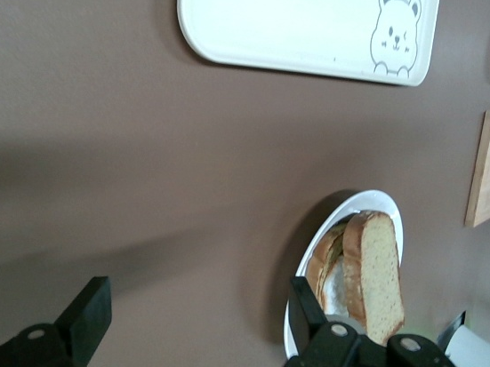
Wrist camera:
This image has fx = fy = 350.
Is the part of the white plate at (367, 200) lost if only the right half of the frame is kept?
Answer: no
Taking the gripper as zero, is the bread at (373, 299)'s sideways error toward the camera's right or left?
Answer: right
Reading the photo right to left like a line of Arabic text, do you come to the white plate at (367, 200) before or after the photo's centre?
Answer: before
